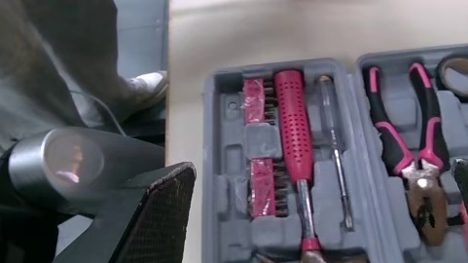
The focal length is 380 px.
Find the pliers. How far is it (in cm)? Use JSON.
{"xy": [427, 200], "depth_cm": 26.9}
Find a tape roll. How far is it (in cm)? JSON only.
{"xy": [466, 66], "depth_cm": 32.6}
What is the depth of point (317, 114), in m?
0.313
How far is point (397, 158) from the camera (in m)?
0.284
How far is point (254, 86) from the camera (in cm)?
32.4
